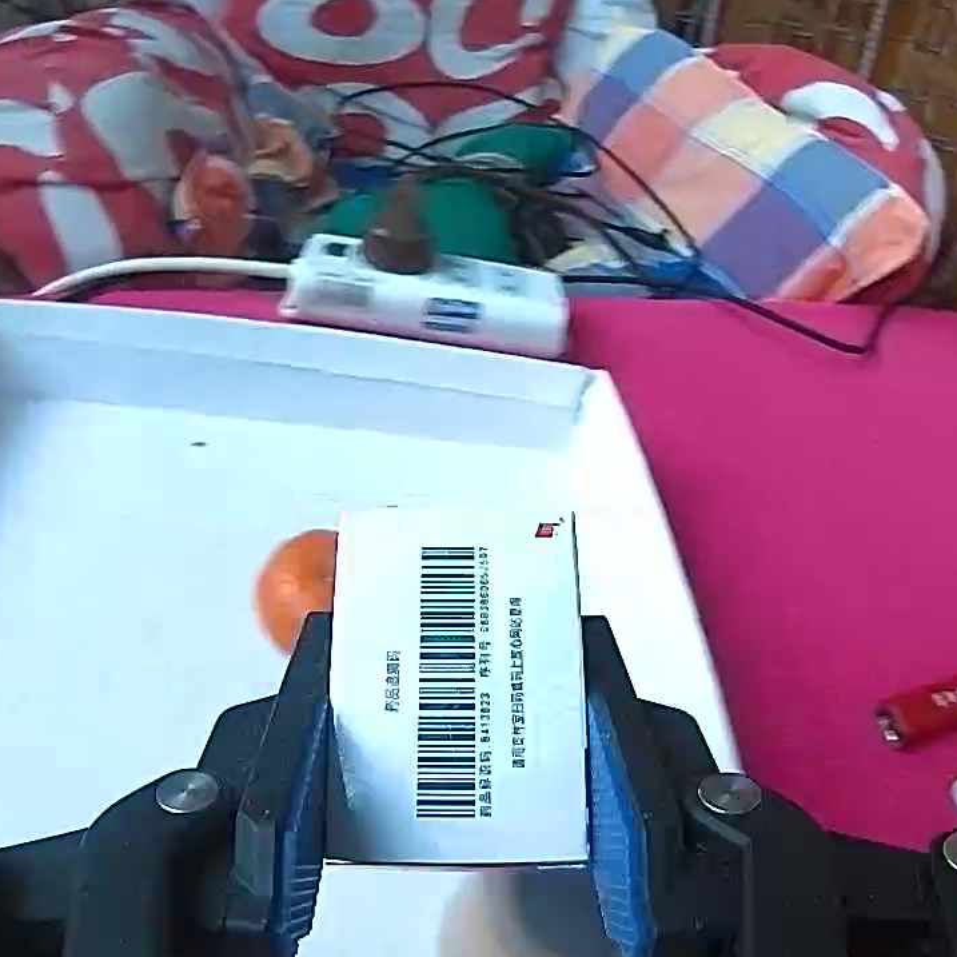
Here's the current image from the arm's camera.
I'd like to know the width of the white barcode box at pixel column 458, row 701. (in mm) 32 mm
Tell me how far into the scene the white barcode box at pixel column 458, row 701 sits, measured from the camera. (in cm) 10.0 cm
